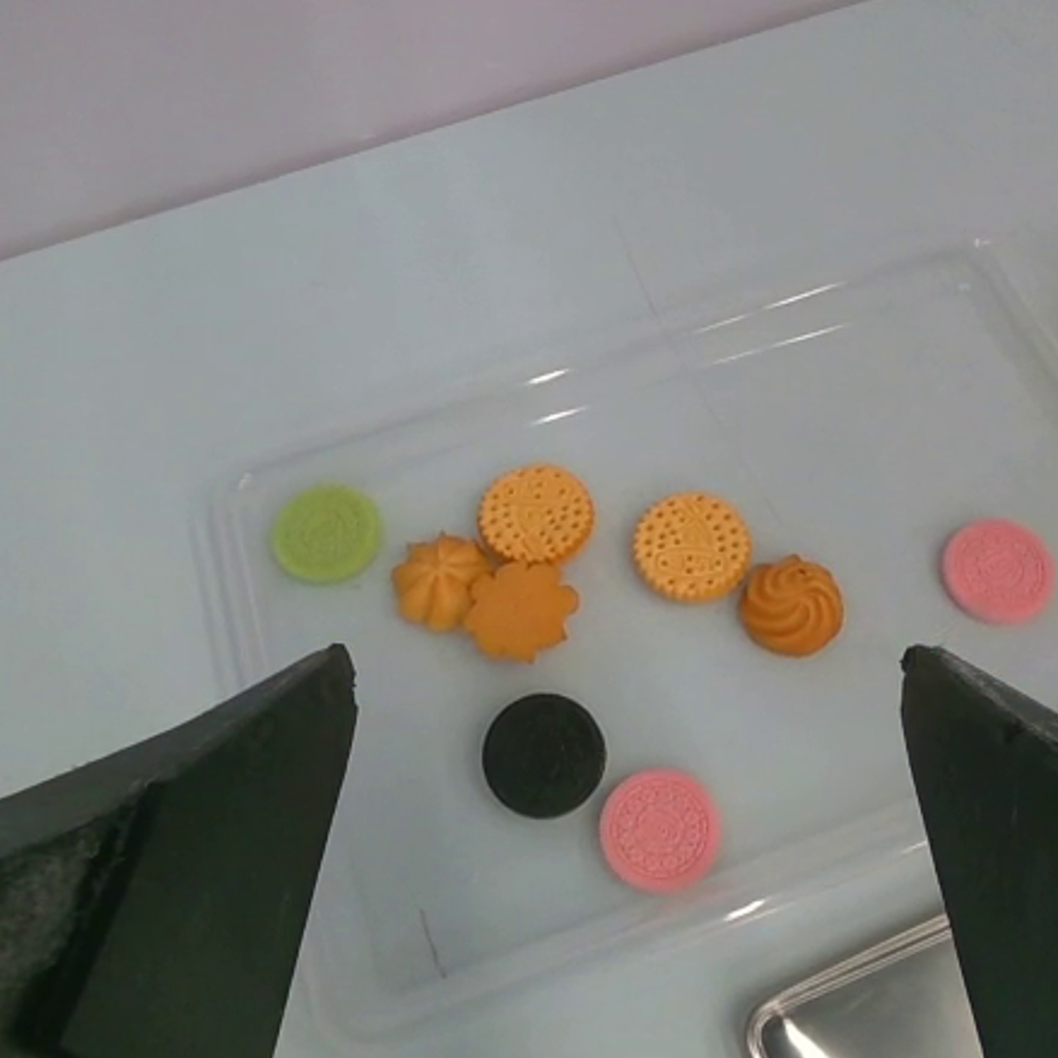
Operator: Poking the ridged orange swirl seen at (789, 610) so it drifts toward the black cookie seen at (543, 748): right or left side, as the camera sees it?
Robot: right
Operator: Suppose the photo is turned upside down. Does the black cookie seen at (543, 748) end up nearer the top than the pale orange biscuit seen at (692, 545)?
Robot: yes
Operator: After the wrist spins the camera 180 degrees about its viewing axis, where does the pale orange biscuit appear, left or right?
Robot: left
Operator: If the black cookie seen at (543, 748) drifted to the left in the image, would it gain clearance from the ridged orange swirl?
Robot: yes
